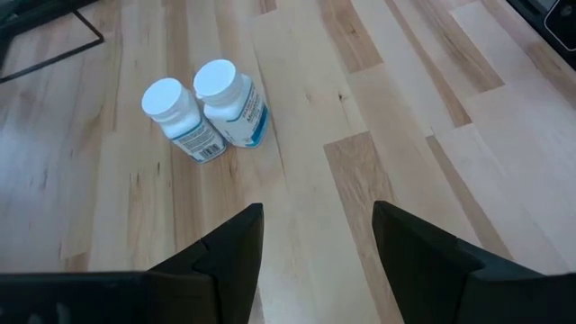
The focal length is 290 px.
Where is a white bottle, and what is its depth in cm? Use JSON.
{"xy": [168, 103], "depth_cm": 24.4}
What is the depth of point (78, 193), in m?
0.338
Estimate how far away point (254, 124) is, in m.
0.283
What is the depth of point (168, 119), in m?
0.250
